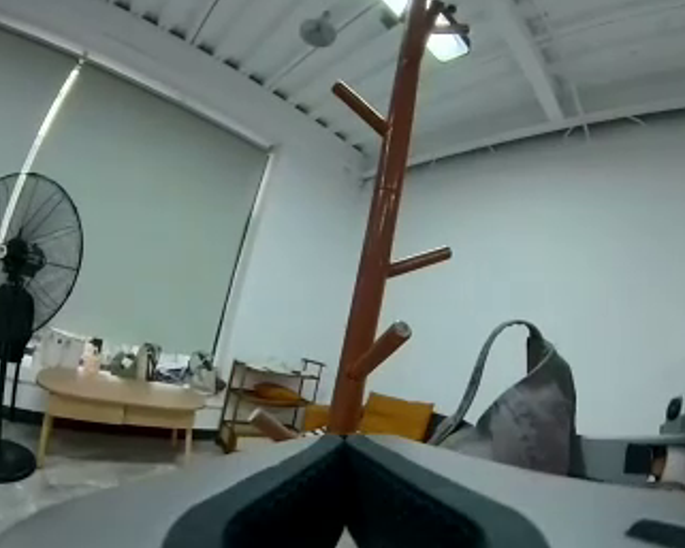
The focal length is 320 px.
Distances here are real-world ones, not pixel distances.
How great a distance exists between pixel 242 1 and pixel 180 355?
2.553 metres

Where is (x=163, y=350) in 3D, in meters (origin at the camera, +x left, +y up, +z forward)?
(1.377, -0.588, 2.244)

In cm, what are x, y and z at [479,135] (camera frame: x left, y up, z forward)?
(-106.5, 108.8, 230.2)

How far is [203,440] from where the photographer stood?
2.216 metres

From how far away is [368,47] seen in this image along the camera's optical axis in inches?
74.49

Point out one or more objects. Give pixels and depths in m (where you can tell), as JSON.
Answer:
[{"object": "stand", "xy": [383, 248], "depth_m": 0.348}, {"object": "cap", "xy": [523, 414]}]

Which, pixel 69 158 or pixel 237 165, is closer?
pixel 69 158

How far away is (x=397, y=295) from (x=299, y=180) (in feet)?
4.400

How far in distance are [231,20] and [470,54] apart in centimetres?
159.9

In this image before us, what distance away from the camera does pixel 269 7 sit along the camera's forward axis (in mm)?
1676

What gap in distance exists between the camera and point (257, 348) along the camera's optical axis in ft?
8.388

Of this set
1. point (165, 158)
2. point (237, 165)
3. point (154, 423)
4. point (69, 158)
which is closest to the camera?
point (154, 423)

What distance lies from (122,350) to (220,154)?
1742 mm

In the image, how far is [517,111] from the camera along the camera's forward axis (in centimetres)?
205.3

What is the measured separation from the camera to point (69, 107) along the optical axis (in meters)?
1.750

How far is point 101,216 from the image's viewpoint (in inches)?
77.23

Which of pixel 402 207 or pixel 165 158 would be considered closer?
pixel 165 158

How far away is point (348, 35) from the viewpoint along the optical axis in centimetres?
181.5
